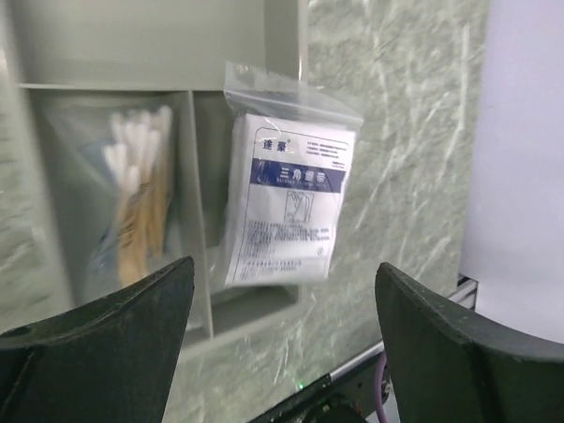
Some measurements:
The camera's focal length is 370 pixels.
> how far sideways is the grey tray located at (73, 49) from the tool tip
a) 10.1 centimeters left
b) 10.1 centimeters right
a
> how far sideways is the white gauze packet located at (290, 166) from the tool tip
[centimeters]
0.1 centimeters right
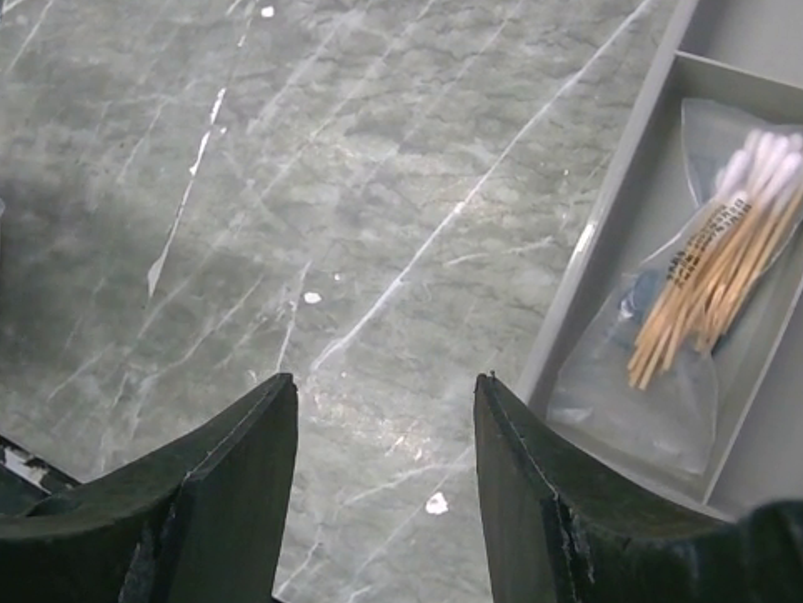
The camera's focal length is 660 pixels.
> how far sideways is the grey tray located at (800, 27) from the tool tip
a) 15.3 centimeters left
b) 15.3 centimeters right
b
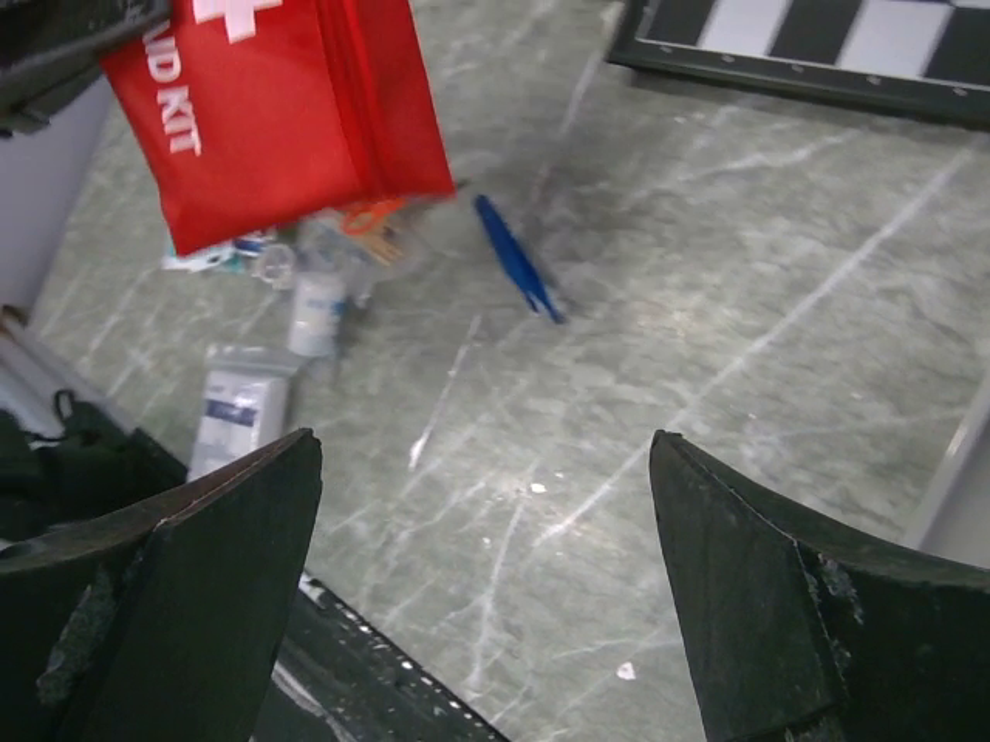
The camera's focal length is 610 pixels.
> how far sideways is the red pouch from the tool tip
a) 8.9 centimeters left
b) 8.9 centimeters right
a
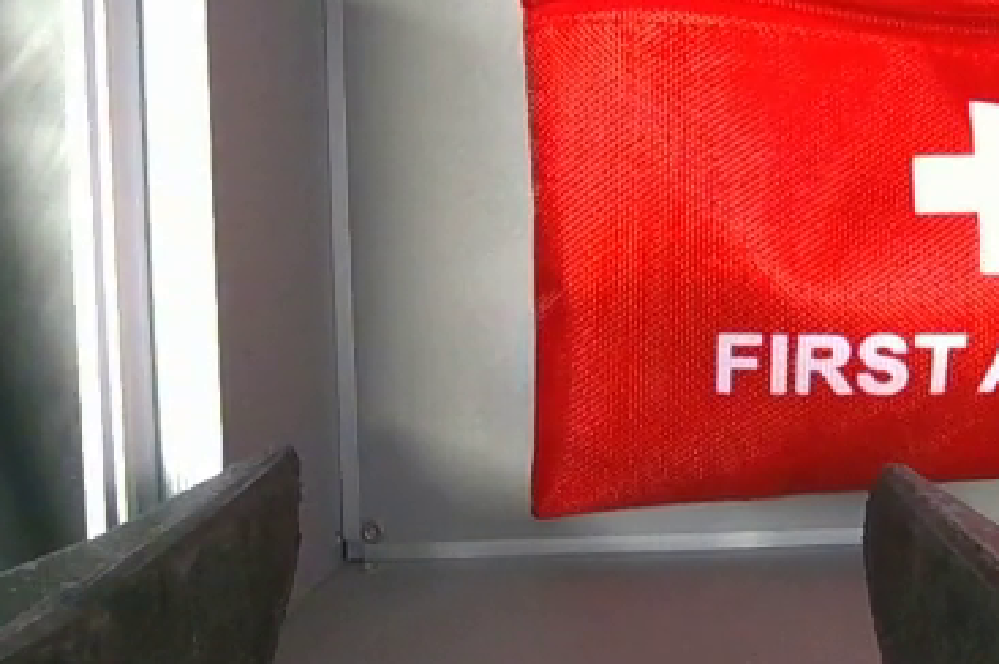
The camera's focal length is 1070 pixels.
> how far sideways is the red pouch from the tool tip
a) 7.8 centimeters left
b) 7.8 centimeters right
b
